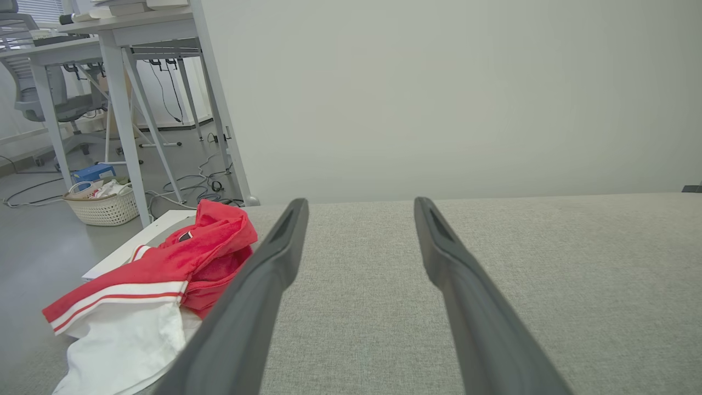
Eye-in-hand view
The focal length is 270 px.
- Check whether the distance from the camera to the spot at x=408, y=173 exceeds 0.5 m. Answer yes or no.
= yes
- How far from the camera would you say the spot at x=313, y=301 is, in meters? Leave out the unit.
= 0.289
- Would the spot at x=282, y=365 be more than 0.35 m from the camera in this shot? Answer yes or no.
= no
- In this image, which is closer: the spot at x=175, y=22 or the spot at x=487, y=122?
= spot at x=487, y=122
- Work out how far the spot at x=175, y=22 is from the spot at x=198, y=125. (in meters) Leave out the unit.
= 2.079
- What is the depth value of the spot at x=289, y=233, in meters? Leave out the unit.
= 0.082
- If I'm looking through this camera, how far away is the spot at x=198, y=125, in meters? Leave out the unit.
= 2.571
